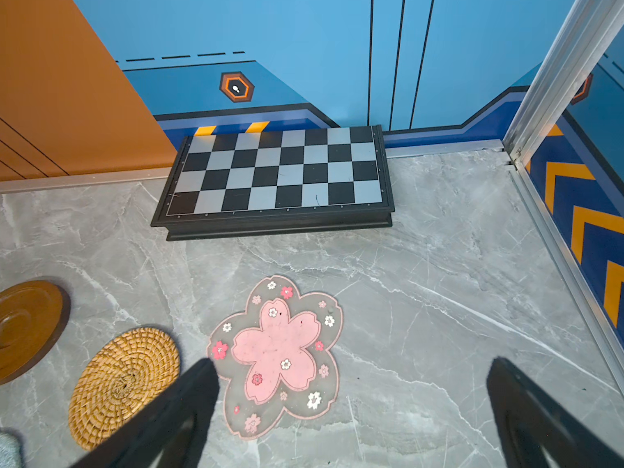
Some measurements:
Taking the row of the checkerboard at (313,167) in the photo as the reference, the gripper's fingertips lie below it.
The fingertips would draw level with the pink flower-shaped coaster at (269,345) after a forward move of 15.5 cm.
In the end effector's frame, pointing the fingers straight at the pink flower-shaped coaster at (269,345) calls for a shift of 9.0 cm to the left and 17.7 cm down.
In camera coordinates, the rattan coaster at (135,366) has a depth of 30.0 cm.
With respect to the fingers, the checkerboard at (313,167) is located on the left.
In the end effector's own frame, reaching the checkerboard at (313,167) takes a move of 5.1 cm to the left, 3.7 cm down and 32.6 cm forward.
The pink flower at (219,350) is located 27.7 cm from the end effector's fingertips.
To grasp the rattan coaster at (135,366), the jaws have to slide left.
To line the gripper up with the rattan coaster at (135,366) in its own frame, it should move 23.2 cm to the left and 18.6 cm down.
